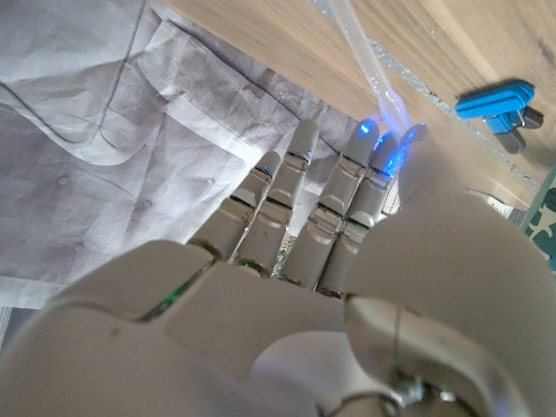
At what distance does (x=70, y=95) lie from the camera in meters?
0.385

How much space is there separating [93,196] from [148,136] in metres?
0.113

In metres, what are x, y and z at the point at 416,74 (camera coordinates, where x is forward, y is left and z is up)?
(0.242, -0.136, 0.121)

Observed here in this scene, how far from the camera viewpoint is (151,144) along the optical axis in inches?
17.00

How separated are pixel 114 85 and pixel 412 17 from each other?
0.389 metres

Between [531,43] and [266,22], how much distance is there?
23.7 cm

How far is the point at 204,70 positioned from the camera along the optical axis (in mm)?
428

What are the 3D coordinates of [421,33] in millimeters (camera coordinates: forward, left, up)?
(183, -107, 120)

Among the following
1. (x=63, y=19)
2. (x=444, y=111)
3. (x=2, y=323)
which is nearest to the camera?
(x=444, y=111)

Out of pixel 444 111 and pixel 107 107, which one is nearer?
pixel 444 111

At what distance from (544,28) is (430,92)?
0.138 m

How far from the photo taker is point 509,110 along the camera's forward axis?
0.639ft

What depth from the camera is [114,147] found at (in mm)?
415

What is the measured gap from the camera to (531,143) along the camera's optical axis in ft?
0.881

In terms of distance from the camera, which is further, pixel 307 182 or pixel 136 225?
pixel 307 182

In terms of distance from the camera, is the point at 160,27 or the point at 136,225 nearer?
the point at 160,27

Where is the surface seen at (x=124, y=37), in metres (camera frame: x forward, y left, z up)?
(0.387, 0.202, 0.211)

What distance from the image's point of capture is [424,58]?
21.1 cm

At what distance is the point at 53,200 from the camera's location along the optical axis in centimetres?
40.5

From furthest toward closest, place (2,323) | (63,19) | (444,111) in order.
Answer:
(2,323)
(63,19)
(444,111)

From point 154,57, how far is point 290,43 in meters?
0.210

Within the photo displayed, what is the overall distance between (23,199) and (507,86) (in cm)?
56.3

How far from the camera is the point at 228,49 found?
43.2 cm
